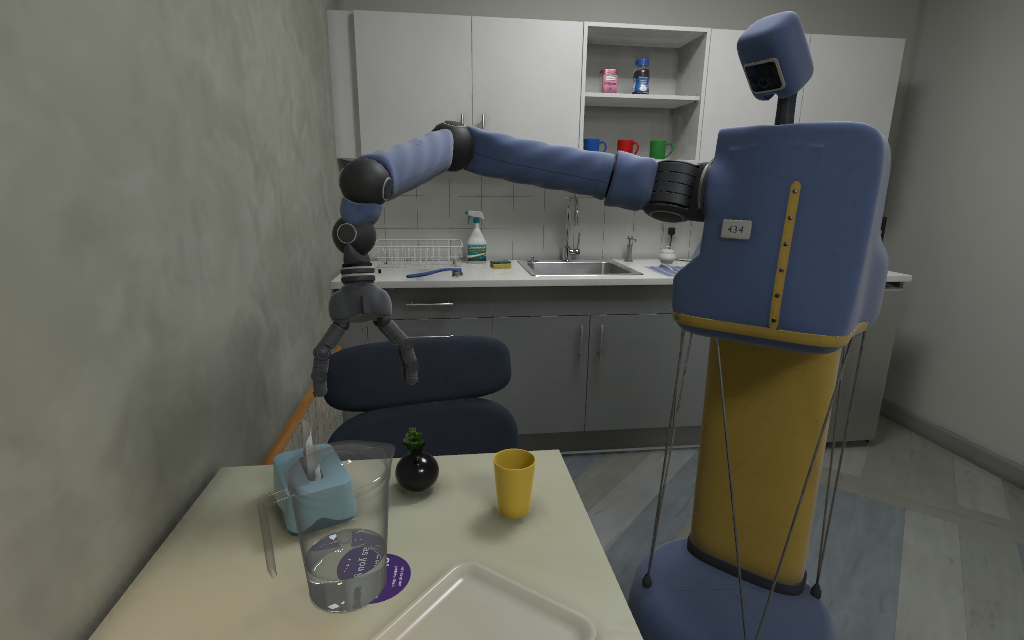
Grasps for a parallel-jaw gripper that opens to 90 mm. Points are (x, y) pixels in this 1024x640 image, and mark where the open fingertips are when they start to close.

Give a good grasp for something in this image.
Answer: [[488, 482], [537, 485]]

